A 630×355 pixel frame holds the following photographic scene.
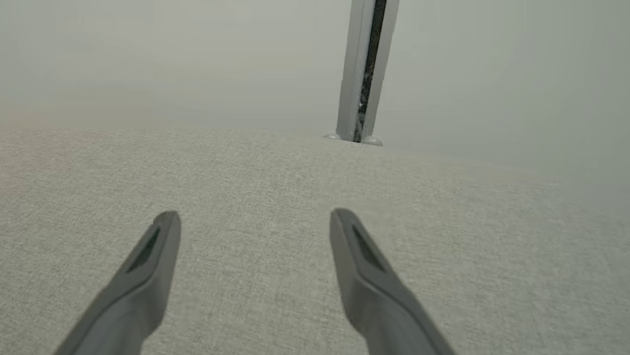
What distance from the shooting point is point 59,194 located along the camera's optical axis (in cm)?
26.1

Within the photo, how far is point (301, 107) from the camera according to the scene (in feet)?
2.244

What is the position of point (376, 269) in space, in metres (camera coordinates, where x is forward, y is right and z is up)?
(0.089, 0.014, -0.021)

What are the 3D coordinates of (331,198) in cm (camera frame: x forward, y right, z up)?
(29.4, 1.2, -1.6)

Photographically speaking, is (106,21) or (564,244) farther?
(106,21)

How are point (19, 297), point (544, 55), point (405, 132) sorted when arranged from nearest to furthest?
point (19, 297) → point (544, 55) → point (405, 132)

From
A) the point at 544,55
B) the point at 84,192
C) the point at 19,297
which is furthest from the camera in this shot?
the point at 544,55

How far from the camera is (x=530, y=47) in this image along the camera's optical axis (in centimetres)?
59.3

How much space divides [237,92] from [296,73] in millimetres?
117

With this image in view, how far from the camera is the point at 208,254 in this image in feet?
0.740

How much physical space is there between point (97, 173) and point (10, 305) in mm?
139

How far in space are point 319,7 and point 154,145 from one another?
0.380 m

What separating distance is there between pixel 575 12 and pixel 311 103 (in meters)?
0.387

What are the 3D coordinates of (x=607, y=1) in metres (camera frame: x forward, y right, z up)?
(0.549, 0.381, 0.232)

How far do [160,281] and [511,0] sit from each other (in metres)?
0.635

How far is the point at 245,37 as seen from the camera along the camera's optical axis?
62.9cm

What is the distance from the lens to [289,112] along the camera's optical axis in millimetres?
690

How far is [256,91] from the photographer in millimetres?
676

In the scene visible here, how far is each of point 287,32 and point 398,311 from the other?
23.95 inches

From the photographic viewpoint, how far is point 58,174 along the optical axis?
0.286 meters

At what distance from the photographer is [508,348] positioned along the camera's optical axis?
0.201m

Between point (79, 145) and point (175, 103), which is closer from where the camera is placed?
point (79, 145)
